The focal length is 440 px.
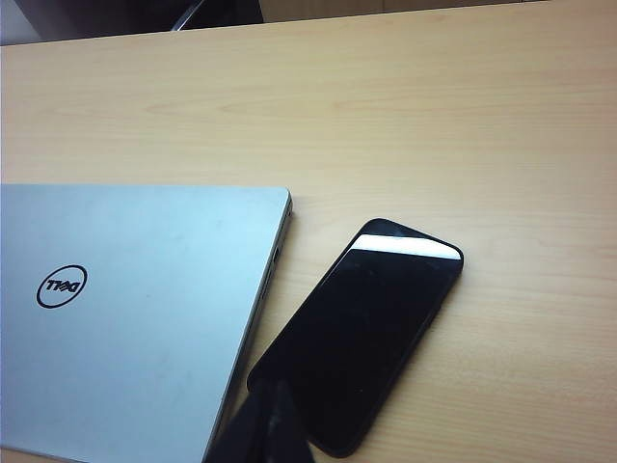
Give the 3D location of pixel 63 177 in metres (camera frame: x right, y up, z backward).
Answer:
(-0.273, 0.058, -0.480)

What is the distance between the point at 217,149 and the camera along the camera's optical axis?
0.47 metres

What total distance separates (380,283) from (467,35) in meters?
0.38

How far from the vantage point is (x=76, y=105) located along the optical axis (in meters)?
0.59

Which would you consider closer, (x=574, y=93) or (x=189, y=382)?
(x=189, y=382)

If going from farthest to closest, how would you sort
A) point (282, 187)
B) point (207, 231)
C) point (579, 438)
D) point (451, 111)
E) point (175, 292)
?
1. point (451, 111)
2. point (282, 187)
3. point (207, 231)
4. point (175, 292)
5. point (579, 438)

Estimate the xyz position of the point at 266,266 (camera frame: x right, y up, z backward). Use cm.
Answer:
(-3.5, -2.7, -32.3)

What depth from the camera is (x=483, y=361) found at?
0.27 metres

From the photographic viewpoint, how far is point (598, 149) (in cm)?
37.0

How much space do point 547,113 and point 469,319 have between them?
0.780ft

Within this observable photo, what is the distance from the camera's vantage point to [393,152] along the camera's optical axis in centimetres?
41.3

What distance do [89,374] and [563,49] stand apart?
54.3 centimetres

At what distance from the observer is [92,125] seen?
543 mm

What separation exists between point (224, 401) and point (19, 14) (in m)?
2.13

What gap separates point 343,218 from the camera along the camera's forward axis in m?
0.37

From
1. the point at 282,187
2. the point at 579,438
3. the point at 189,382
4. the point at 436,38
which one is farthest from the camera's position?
the point at 436,38

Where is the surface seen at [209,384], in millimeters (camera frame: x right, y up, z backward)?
(-64, -94, -269)

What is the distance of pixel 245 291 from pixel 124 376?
92 mm

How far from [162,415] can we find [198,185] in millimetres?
202

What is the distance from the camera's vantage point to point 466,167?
0.38 m

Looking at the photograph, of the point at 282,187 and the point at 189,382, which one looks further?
the point at 282,187

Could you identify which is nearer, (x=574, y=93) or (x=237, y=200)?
(x=237, y=200)

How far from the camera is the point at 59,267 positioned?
358 mm
